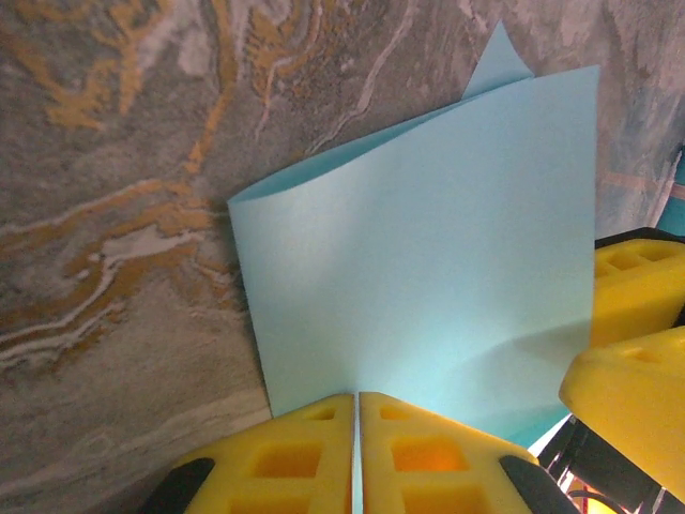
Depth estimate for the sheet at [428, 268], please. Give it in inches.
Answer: ~3.4 inches.
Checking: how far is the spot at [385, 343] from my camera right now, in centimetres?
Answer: ~8.5 centimetres.
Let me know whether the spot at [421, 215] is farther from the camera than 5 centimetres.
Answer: Yes.
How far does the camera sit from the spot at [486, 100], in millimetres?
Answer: ~84 millimetres.
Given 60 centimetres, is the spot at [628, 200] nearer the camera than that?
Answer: Yes.
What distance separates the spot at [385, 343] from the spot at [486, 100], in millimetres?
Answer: ~53 millimetres.
